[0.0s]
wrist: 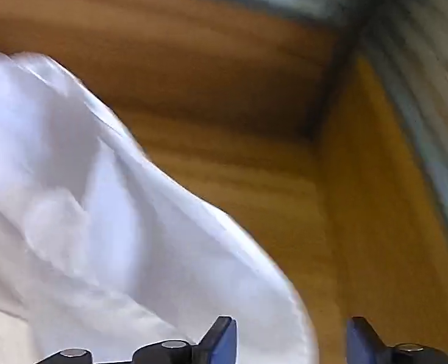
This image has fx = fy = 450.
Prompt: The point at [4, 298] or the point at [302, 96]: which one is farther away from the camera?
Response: the point at [302, 96]

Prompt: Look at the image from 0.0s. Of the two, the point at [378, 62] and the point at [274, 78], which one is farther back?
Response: the point at [274, 78]

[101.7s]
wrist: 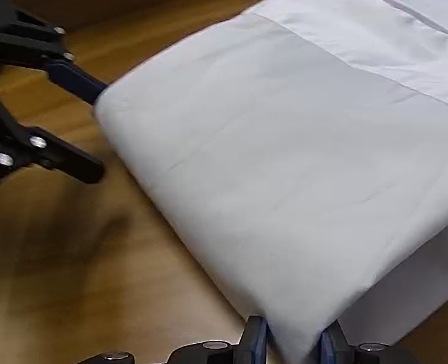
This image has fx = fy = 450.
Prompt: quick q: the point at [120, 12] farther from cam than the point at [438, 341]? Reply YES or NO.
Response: YES

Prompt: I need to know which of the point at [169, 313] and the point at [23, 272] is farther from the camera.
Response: the point at [23, 272]

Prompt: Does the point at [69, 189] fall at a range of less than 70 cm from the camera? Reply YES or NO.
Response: YES

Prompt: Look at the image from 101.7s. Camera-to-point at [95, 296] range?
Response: 26.2 cm

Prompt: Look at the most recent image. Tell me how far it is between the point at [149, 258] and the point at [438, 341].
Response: 16.8 cm

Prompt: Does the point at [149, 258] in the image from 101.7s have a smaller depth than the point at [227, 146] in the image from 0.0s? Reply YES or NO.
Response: YES

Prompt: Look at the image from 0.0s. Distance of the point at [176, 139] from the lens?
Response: 39.5 cm

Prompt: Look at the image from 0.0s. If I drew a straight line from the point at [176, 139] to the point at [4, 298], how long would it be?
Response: 20.4 cm

